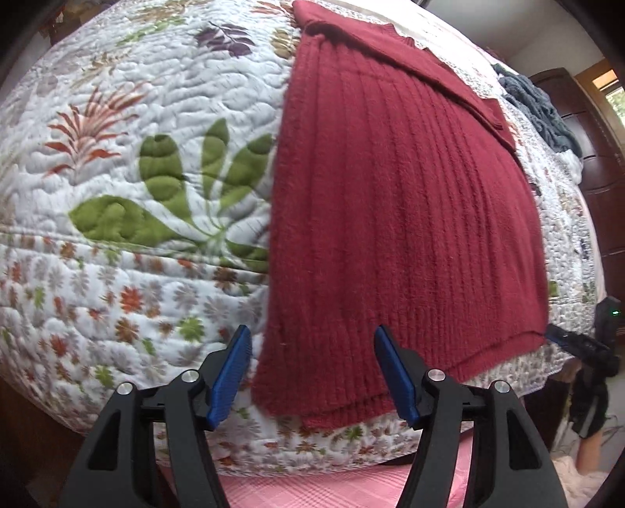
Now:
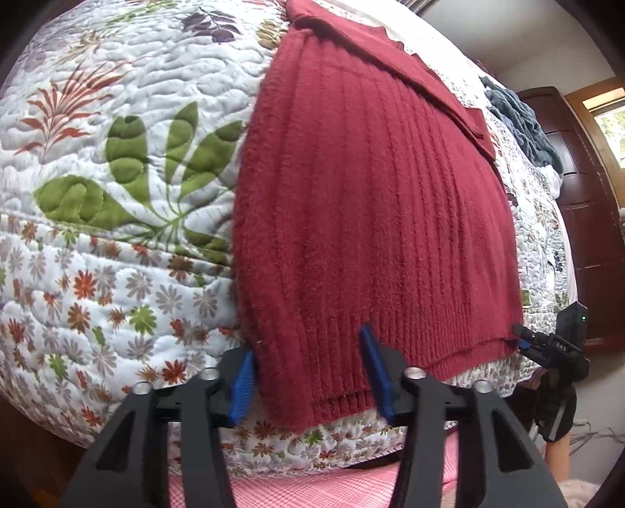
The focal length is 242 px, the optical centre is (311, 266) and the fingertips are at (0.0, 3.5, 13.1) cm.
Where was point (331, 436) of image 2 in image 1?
[370, 432]
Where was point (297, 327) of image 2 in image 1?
[329, 331]
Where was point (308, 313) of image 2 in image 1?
[350, 315]
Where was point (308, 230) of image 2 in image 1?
[346, 236]
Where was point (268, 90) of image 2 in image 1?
[293, 102]
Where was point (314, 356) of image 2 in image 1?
[355, 355]
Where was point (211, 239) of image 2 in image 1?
[254, 250]
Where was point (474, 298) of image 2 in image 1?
[504, 292]
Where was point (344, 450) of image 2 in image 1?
[382, 446]
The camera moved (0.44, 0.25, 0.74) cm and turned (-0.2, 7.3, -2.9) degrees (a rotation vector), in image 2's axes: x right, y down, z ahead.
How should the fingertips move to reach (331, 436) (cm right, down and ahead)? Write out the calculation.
Match in image 1: (370, 432)
Lens distortion: too large to triangulate
Depth ~ 12.6 cm
Right of the camera ~ 1.2 cm
Down from the camera ~ 10.9 cm
Offset = (right, down, depth) - fingertips = (1.2, 10.9, 12.6) - (0.0, 3.5, 13.1) = (1.2, 7.4, -0.5) cm
Between the fingers? no
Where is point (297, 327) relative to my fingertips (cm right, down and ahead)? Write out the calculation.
Match in image 1: (329, 331)
Lens distortion: small
Without the rotation = (329, 331) rotated by (0.2, -7.3, 2.9) degrees = (295, 330)
Shift in y = 330 - 327 = 3 px, too small to triangulate
Depth ~ 12.6 cm
Right of the camera = (x - centre x) * depth / focal length = (297 - 311) * 12.6 / 242 = -0.7 cm
Down from the camera = (y - centre y) * depth / focal length = (327 - 266) * 12.6 / 242 = 3.2 cm
Offset = (right, down, depth) - fingertips = (-0.7, 3.2, 12.6) - (0.0, 3.5, 13.1) = (-0.7, -0.3, -0.5) cm
Between the fingers? yes
